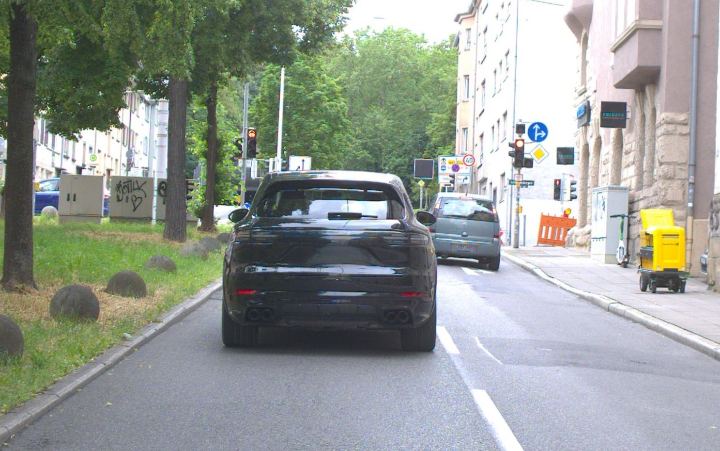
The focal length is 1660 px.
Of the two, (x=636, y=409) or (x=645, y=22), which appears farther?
(x=645, y=22)

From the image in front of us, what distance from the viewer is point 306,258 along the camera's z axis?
1454 centimetres

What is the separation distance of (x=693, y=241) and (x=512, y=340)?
11.7 m

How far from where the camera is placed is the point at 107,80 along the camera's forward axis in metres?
33.6

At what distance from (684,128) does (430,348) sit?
2078 cm

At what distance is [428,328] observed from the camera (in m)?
14.8

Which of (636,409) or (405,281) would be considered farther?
(405,281)

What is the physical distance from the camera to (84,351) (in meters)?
13.4

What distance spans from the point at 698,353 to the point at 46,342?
824 centimetres

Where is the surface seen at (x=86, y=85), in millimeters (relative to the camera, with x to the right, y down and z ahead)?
(-5609, -2849, 34114)

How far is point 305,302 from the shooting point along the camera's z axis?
47.3ft

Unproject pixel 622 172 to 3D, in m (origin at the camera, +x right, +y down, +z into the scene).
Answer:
(6.76, -1.34, 42.66)

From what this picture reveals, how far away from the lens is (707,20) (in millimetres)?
34735

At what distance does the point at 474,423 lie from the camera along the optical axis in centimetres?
1090

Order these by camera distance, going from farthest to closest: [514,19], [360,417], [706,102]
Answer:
[514,19] > [706,102] > [360,417]

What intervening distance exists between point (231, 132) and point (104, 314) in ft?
83.5

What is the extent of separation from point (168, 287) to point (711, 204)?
16.6m

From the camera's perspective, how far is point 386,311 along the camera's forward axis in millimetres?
14307

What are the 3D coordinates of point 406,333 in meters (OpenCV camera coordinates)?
(0.42, 0.97, 15.06)

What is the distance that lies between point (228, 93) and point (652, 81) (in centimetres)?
1059

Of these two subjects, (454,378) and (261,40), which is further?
(261,40)

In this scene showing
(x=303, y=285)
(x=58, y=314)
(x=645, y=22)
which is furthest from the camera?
(x=645, y=22)

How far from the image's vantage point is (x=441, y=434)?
10308mm
